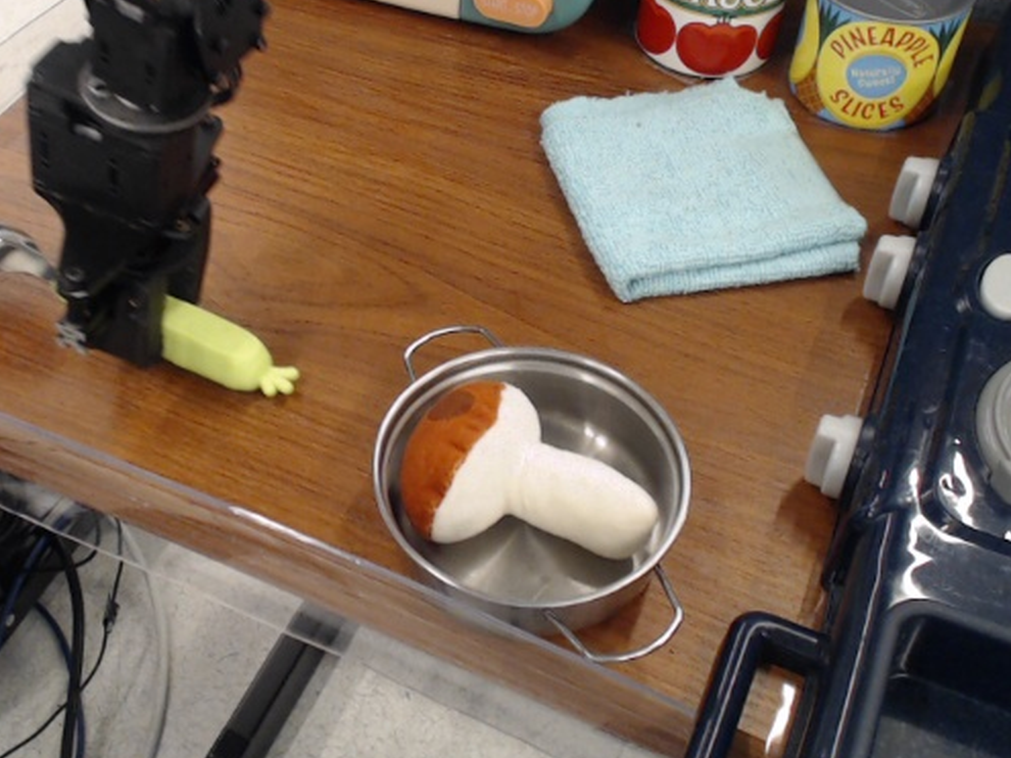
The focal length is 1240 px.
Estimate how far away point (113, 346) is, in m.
0.446
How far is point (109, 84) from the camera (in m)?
0.377
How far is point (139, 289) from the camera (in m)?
0.408
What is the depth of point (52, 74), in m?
0.384
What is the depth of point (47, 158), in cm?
40.1
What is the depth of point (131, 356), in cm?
43.8
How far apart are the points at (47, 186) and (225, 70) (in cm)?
7.8
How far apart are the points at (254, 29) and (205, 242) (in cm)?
9.8
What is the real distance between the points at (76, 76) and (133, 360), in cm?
10.6
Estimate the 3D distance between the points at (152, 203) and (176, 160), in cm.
1.6
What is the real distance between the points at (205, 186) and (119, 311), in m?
0.058
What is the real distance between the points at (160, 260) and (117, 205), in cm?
5.7
